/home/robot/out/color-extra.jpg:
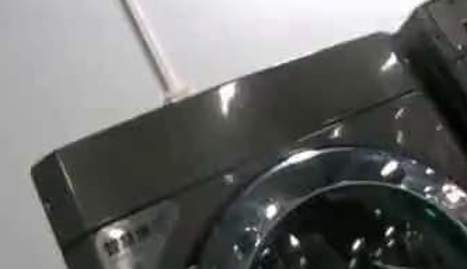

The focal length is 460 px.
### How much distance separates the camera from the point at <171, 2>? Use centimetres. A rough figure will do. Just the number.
185

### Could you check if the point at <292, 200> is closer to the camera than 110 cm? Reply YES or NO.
YES

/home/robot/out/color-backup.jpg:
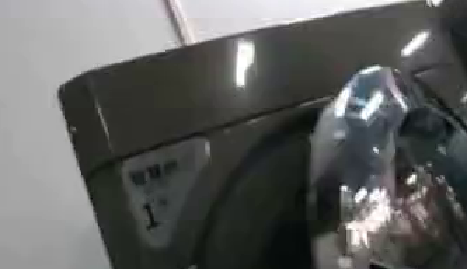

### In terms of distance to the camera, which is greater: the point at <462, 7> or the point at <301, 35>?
point at <462, 7>

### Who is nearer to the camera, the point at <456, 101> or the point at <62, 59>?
point at <456, 101>

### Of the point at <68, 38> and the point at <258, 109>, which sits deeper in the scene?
point at <68, 38>

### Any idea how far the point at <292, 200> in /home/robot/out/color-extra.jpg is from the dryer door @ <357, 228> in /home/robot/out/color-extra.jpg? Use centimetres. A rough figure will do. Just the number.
11

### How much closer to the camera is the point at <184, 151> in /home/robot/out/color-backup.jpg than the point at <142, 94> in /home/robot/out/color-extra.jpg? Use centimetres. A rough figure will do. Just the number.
106

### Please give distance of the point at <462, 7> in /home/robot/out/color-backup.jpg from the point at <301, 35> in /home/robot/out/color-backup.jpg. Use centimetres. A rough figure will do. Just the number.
38

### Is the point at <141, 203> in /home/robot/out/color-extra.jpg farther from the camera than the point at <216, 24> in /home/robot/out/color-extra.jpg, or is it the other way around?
point at <216, 24> in /home/robot/out/color-extra.jpg

